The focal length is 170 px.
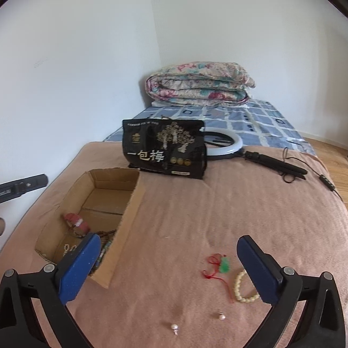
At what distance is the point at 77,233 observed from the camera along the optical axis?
296 millimetres

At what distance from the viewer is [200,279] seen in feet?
0.728

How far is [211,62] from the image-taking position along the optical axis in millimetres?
898

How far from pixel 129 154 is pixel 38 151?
34.5cm

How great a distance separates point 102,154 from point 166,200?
363 mm

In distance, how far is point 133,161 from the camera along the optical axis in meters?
0.469

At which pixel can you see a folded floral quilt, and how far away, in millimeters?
(198, 84), 981 millimeters

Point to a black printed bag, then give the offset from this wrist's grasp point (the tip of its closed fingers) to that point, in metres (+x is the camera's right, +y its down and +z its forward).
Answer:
[164,149], offset (-0.020, -0.111, 0.299)

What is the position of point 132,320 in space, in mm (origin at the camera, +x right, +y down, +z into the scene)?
(-61, 219, 169)

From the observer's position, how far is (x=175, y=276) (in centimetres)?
23.0

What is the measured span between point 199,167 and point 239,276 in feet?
0.864

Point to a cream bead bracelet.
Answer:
(242, 290)

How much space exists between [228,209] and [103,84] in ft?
2.659

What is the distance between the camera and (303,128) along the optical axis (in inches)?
50.94

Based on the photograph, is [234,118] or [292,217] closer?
[292,217]

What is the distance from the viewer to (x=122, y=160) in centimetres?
54.2

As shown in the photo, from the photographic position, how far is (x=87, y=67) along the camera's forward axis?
0.566 m

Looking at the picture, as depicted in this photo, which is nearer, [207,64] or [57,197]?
[57,197]

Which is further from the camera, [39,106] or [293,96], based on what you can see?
[293,96]

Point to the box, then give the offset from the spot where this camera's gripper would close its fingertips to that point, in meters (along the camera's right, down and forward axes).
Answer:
(110, 193), offset (-0.161, 0.002, 0.277)

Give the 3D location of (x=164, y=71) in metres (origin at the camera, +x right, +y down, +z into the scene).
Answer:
(-0.054, -0.696, 0.955)
